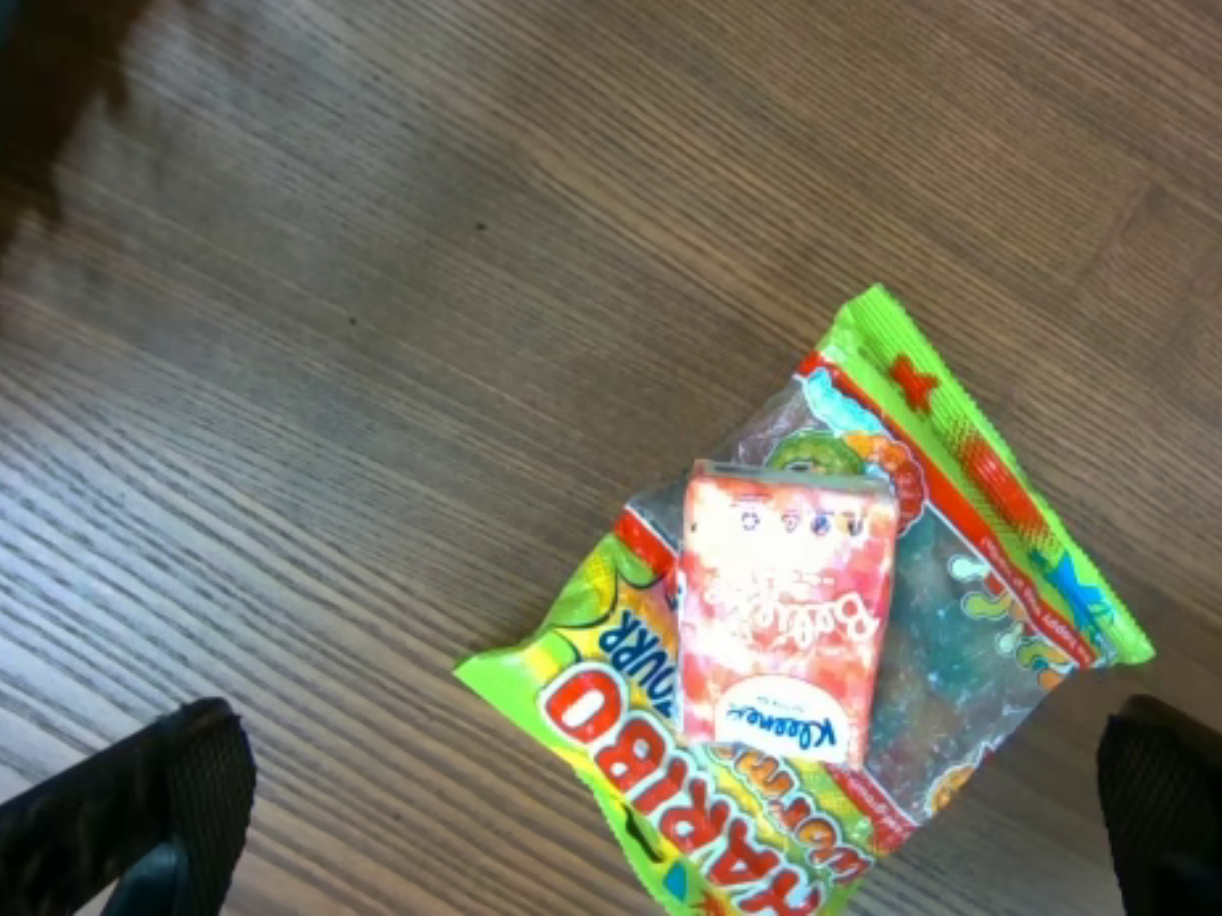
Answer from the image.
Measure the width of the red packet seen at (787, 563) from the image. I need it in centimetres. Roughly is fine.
approx. 5 cm
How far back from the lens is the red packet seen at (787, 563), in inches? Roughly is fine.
approx. 8 in
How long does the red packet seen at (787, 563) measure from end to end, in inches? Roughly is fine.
approx. 3 in
